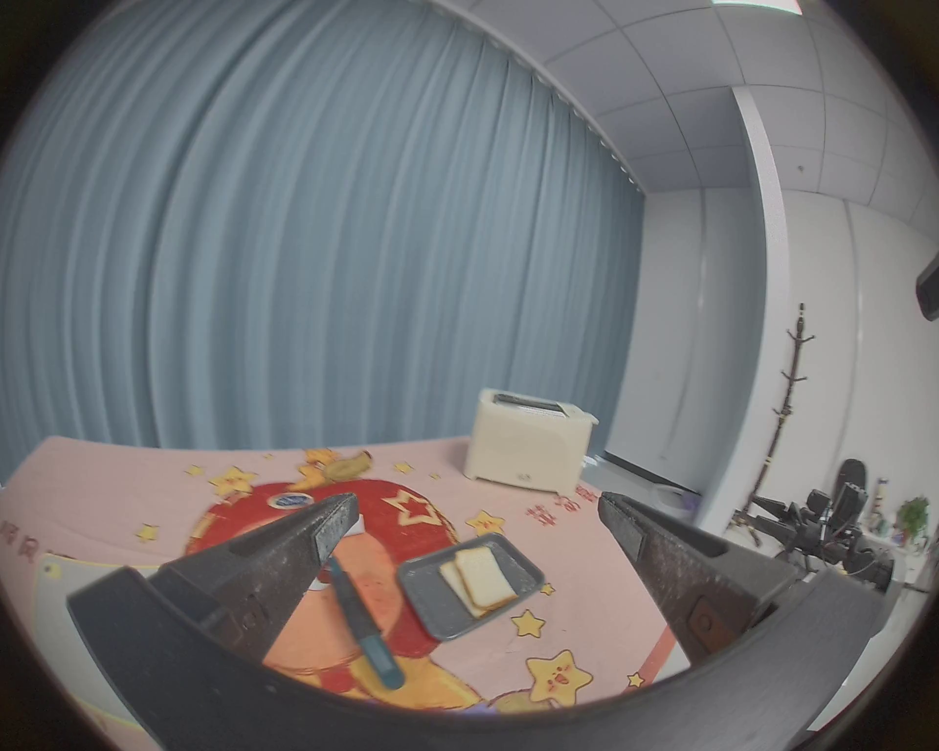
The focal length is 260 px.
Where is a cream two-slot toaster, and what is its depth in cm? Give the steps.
Location: (529, 441)
Opposite edges: (471, 432), (586, 454)
Span in the image = sqrt((586 - 471)^2 + (454 - 432)^2) = 117 px
True span: about 22.1 cm
Depth = focal length * true span / span in the image = 260 * 22.1 / 117 = 49.1 cm
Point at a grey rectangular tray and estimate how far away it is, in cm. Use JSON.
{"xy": [429, 606], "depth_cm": 20.8}
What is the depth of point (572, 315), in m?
1.614
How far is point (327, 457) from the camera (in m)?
0.451
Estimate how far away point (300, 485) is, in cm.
35.1
